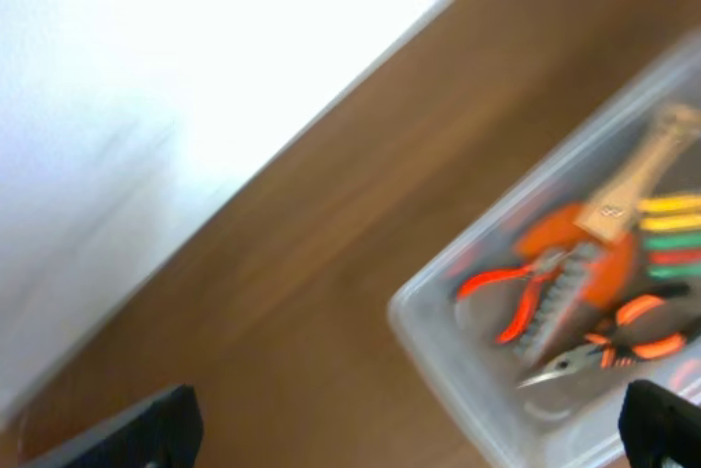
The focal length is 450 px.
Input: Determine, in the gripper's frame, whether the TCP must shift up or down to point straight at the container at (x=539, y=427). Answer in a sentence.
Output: In the gripper frame, pointing straight at the container at (x=539, y=427) requires the gripper to move down.
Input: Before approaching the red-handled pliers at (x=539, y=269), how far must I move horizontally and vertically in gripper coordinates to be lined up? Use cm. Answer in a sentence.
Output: Aligning the claw with the red-handled pliers at (x=539, y=269) in the gripper's frame takes 12 centimeters right and 13 centimeters down.
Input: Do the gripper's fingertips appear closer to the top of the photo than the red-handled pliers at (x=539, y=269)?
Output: No.
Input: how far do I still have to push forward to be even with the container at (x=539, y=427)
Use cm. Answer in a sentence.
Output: Along the gripper's pointing direction, the container at (x=539, y=427) lies ahead of the fingertips by 22 centimeters.
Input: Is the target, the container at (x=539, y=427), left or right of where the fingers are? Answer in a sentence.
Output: Compared with the jaws, the container at (x=539, y=427) is off to the right.
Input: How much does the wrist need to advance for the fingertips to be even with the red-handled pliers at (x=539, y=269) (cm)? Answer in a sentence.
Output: Measured along the approach axis, the fingertips are short of the red-handled pliers at (x=539, y=269) by 29 centimeters.
